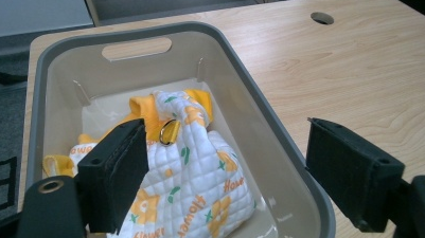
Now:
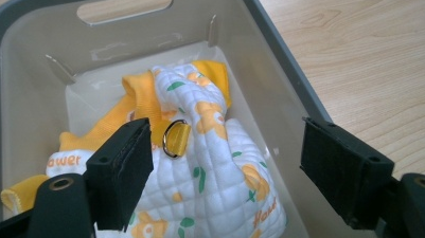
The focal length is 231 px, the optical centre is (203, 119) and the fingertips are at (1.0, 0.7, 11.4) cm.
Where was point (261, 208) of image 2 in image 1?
[229, 178]
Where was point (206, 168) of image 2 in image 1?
[190, 146]
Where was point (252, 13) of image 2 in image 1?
[228, 56]
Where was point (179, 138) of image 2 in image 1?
[172, 132]
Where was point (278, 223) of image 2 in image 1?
[245, 199]
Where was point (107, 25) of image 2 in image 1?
[122, 62]
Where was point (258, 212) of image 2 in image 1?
[227, 180]
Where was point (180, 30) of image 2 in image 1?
[176, 69]
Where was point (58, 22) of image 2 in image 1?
[88, 57]
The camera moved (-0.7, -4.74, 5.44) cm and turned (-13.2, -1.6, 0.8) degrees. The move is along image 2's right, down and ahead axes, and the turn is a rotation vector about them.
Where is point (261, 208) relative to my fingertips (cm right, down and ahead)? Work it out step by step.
In image 1: (229, 178)
Lens distortion: small
With the camera's turn undone = (229, 178) rotated by (13.2, 1.6, -0.8) degrees = (235, 123)
Parallax in y = 123 - 208 = -85 px
Pixels from centre = 123 - 119 = 4 px
Depth = (focal length * move down - pixels from centre * move ahead) / parallax = (231 * (-4.74) - 4 * 5.44) / (-85) = (-1094.94 - 21.76) / (-85) = -1116.7 / (-85) = 13.1 cm
Right of the camera = (x - centre x) * depth / focal length = (261 - 203) * 13.1 / 231 = 3.3 cm
Down from the camera = (y - centre y) * depth / focal length = (208 - 119) * 13.1 / 231 = 5.0 cm
From the fingertips = (right, down, depth) - fingertips = (3.3, 5.0, 13.1) - (1.0, 0.7, 11.4) = (2.3, 4.3, 1.7) cm
Is that point where the fingertips would close? no
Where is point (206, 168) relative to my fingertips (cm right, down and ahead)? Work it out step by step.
In image 1: (190, 146)
Lens distortion: small
With the camera's turn undone = (190, 146) rotated by (13.2, 1.6, -0.8) degrees = (196, 93)
Parallax in y = 93 - 168 = -75 px
Pixels from centre = 93 - 119 = -26 px
Depth = (focal length * move down - pixels from centre * move ahead) / parallax = (231 * (-4.74) - (-26) * 5.44) / (-75) = (-1094.94 - (-141.44)) / (-75) = -953.5 / (-75) = 12.7 cm
Right of the camera = (x - centre x) * depth / focal length = (206 - 203) * 12.7 / 231 = 0.2 cm
Down from the camera = (y - centre y) * depth / focal length = (168 - 119) * 12.7 / 231 = 2.7 cm
From the fingertips = (right, down, depth) - fingertips = (0.2, 2.7, 12.7) - (1.0, 0.7, 11.4) = (-0.8, 2.0, 1.3) cm
Is that point where the fingertips would close? no
